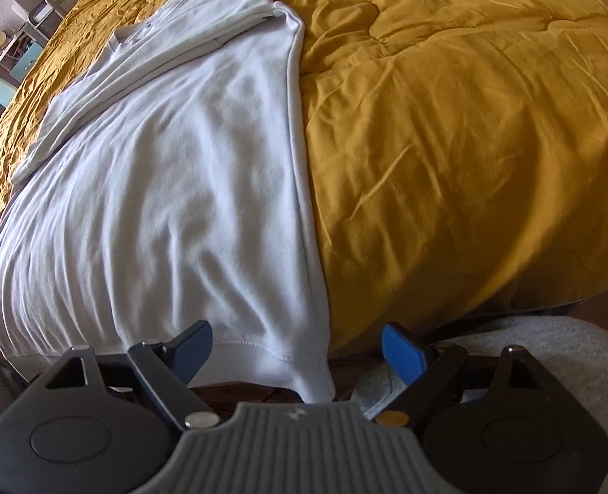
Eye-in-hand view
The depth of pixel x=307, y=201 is 15.3 cm.
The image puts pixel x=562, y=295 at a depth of 16.4 cm.
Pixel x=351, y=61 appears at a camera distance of 17.7 cm.
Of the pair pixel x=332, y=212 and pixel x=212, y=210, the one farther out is pixel x=212, y=210.
